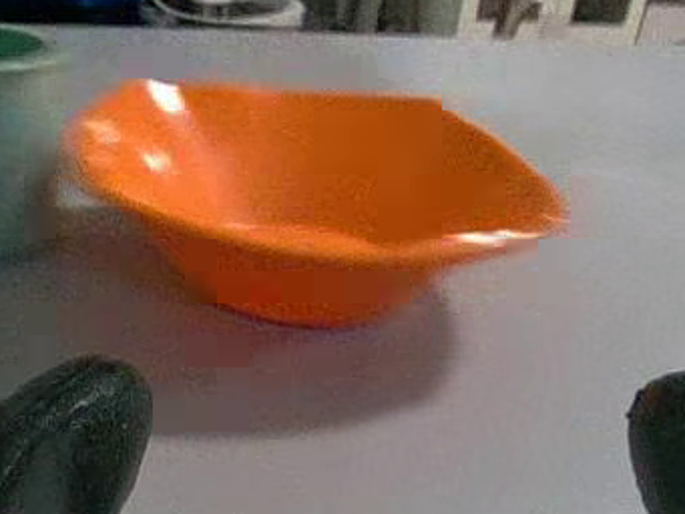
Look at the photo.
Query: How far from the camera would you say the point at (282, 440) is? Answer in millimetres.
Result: 256 mm.
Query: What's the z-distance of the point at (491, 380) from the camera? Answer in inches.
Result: 12.1 in.
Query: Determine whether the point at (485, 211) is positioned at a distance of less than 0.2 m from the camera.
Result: No.
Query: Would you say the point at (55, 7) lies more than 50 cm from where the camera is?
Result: Yes.
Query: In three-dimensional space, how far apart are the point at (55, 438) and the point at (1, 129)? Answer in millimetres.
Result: 262 mm.
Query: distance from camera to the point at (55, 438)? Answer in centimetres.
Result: 7.6 cm.
